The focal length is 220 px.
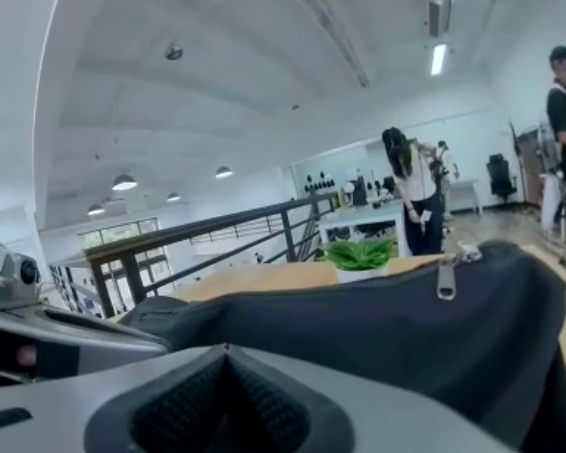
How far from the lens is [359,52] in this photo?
3647 mm

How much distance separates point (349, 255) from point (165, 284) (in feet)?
2.832

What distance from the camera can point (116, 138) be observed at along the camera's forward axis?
12.463 feet

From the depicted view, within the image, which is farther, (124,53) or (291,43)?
(291,43)

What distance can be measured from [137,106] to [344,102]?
4.671m

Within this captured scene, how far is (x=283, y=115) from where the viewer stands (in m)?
5.565

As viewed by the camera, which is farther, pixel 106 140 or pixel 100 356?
pixel 106 140

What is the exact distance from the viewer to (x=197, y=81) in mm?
3400

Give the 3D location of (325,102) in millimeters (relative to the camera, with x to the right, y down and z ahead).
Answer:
(1160, -3075, 5331)

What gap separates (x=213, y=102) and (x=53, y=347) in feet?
16.746

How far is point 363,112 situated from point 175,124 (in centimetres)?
442.4

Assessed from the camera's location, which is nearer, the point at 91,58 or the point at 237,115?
the point at 91,58

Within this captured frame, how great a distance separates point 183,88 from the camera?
3.430m

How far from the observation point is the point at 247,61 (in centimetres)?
332.8

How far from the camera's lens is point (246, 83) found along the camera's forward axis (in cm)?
395.5

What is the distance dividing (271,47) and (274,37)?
25.1cm

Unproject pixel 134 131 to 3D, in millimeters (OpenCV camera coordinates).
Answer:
(-3084, -2140, 3910)

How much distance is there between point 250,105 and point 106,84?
10.182 ft

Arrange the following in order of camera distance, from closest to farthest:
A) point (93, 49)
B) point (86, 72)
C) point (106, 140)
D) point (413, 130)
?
point (93, 49)
point (86, 72)
point (106, 140)
point (413, 130)

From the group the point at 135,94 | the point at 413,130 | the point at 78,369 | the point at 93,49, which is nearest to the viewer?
the point at 78,369

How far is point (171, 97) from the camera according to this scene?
11.555 ft

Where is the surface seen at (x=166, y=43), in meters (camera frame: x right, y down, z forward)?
(-1.428, -2.588, 2.310)

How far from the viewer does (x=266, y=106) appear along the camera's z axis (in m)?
5.070
